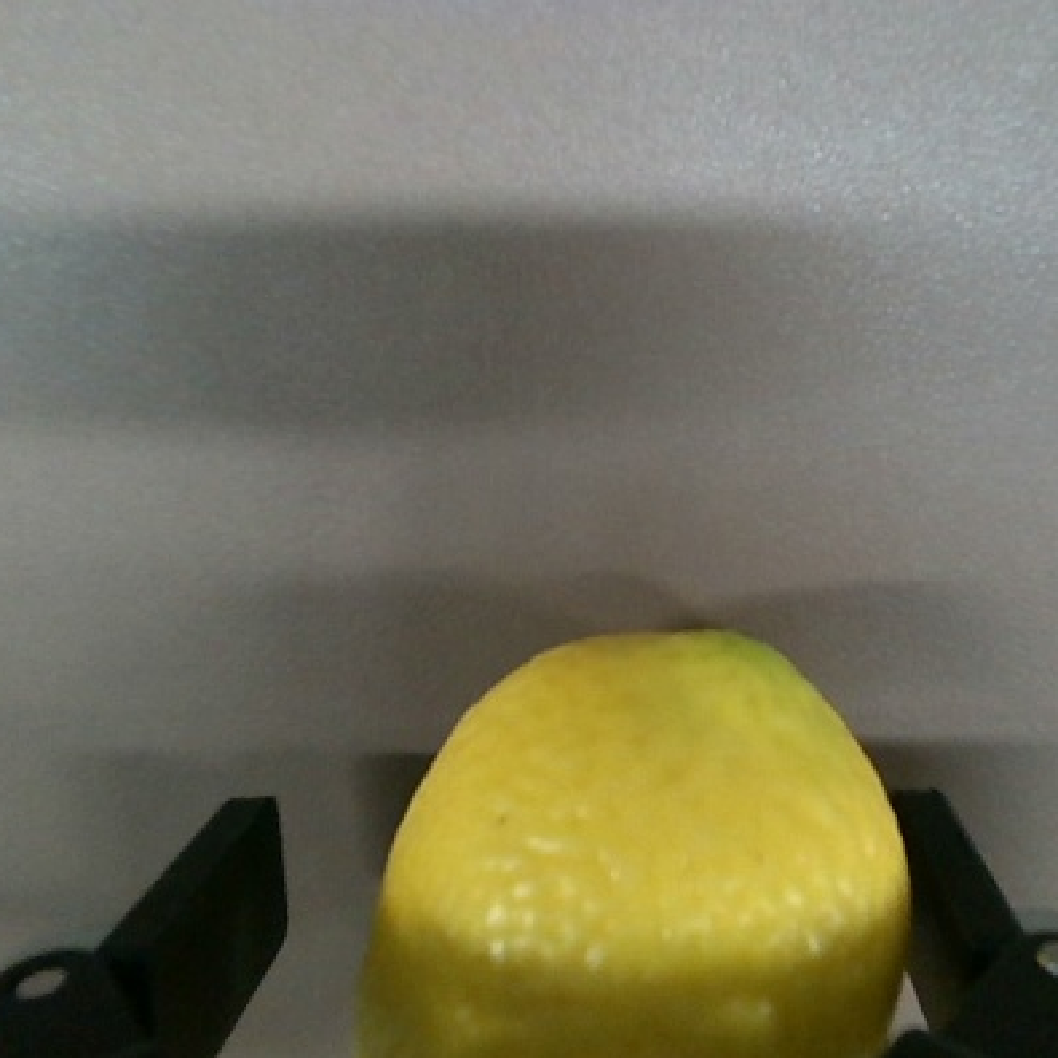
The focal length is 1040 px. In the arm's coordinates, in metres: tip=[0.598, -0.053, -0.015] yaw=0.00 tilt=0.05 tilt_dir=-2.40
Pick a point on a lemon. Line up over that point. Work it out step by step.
Lemon: pixel (646, 869)
Spot straight below the gripper: (589, 807)
Gap right in the picture ≈ 0.012 m
Gap up in the picture ≈ 0.020 m (measured in the arm's xy plane; from this camera angle, the point appears below the landing spot)
Picture right, in the arm's axes = (cos(yaw), sin(yaw)) = (cos(0.00), sin(0.00)) = (1.000, 0.000)
Picture up, in the arm's axes = (-sin(yaw), cos(yaw)) = (0.000, 1.000)
Move = gap right · picture right + gap up · picture up = 0.012 · (1.000, 0.000) + 0.020 · (0.000, 1.000) = (0.012, 0.020) m
New position = tip + move = (0.598, -0.053) + (0.012, 0.020) = (0.610, -0.033) m
Length of the move = √(0.012² + 0.020²) = 0.023 m
Lined up to begin with (within 0.02 m)? 0.023 ≥ 0.02, so no
